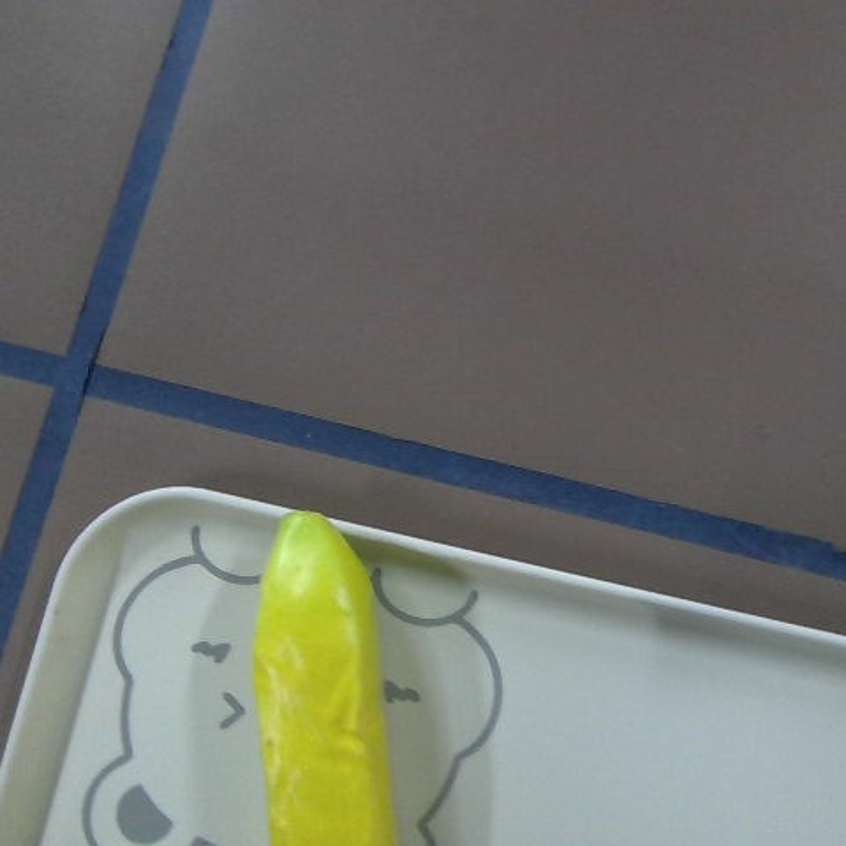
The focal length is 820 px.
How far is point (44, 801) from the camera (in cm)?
22.4
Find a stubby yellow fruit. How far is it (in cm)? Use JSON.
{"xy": [318, 677], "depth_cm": 19.9}
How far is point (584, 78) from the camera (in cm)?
25.3
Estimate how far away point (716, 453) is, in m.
0.238
